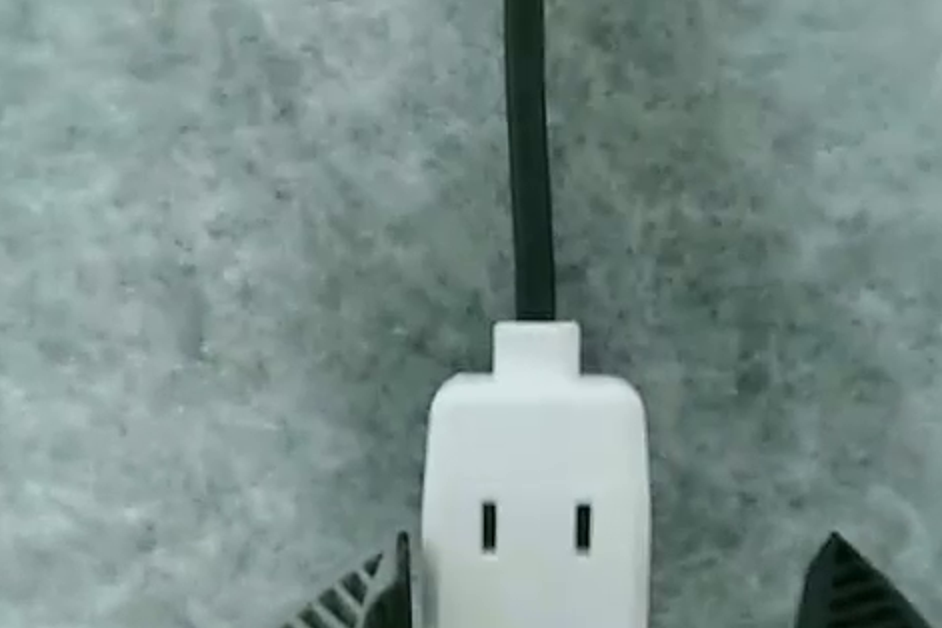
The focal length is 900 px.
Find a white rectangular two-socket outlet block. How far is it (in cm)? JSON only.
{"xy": [537, 471], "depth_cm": 11.0}
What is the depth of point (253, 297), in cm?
13.3
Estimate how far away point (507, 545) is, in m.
0.110
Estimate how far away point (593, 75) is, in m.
0.130
